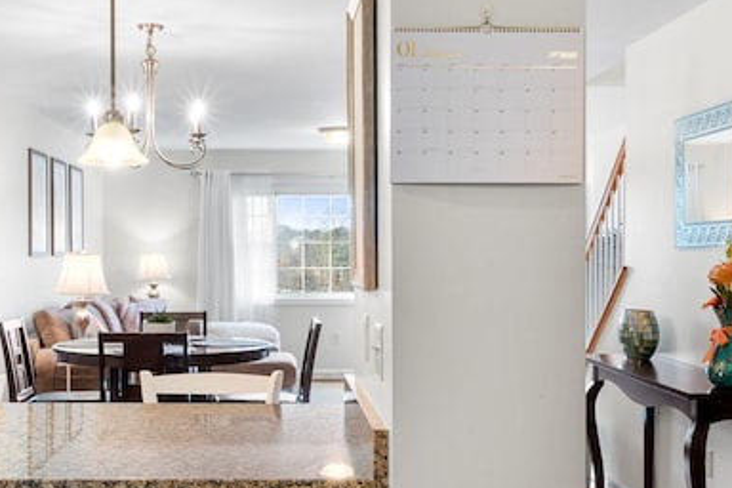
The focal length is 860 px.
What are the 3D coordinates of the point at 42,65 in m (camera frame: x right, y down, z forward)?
(-1.91, -1.05, 4.93)

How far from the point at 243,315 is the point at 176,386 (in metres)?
6.61

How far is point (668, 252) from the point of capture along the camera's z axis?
13.9 ft

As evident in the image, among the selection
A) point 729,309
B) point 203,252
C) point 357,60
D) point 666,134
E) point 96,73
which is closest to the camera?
point 357,60

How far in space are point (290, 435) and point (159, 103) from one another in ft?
15.5

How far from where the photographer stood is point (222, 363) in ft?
14.9

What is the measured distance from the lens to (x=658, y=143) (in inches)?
170

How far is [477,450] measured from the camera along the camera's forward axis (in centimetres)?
174

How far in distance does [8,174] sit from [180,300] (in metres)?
3.64

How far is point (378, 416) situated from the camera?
1.88 m

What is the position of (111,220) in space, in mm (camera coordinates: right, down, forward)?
(-2778, -261, 9178)

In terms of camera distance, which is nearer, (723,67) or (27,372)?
(723,67)

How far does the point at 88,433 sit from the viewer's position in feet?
6.90

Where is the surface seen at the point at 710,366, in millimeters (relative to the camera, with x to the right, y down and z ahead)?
(1276, 458, 3315)

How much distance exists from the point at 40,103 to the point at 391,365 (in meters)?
5.22

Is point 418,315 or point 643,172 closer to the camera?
point 418,315

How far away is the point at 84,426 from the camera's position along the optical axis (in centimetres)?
220

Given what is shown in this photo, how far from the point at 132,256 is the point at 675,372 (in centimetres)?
669

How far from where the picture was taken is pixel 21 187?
239 inches

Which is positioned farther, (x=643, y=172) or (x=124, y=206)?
(x=124, y=206)

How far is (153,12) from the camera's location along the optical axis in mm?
3920

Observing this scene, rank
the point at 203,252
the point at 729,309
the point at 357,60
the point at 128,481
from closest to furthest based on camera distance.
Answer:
the point at 128,481 < the point at 357,60 < the point at 729,309 < the point at 203,252

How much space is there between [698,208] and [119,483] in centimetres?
305
